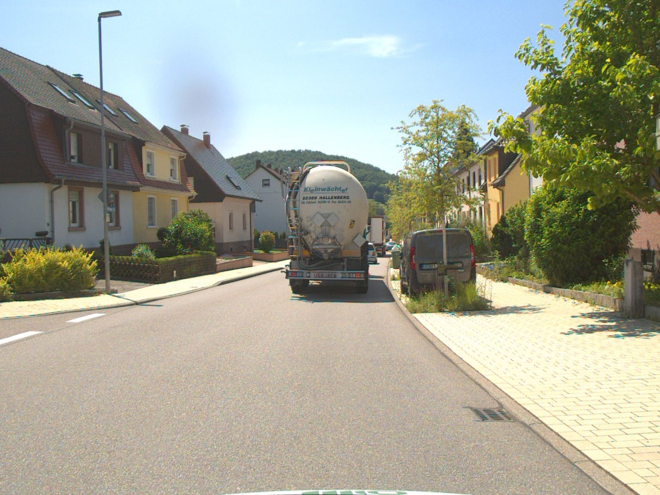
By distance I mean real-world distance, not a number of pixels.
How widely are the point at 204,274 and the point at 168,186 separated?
345 inches

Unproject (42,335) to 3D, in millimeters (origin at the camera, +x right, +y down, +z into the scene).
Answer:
(-4918, 1433, 11307)

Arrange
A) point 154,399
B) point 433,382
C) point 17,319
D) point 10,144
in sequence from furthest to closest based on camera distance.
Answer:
point 10,144, point 17,319, point 433,382, point 154,399

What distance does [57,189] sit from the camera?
2656 cm

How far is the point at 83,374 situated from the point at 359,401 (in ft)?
11.6

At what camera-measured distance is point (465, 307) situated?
1521 cm

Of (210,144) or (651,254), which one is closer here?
(651,254)

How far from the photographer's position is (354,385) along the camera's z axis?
7458 mm

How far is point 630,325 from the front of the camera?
11.3 m

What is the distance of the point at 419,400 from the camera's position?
6.77 metres

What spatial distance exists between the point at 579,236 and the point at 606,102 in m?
4.51

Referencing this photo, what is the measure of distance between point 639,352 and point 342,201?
1121cm

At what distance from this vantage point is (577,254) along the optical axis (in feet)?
55.0

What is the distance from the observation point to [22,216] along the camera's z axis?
2593cm

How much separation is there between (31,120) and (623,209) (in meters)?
21.0

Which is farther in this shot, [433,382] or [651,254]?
[651,254]

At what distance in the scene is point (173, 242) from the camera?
32.7 m

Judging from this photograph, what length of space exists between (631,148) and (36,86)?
25196mm

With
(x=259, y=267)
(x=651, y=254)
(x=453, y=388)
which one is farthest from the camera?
(x=259, y=267)

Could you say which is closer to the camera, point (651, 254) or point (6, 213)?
point (651, 254)

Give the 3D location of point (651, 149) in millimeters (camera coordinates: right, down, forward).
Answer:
(5500, -1587, 11476)

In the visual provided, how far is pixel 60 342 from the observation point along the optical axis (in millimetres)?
10527

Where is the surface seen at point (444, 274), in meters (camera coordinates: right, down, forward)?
(2.79, 0.64, 16.22)
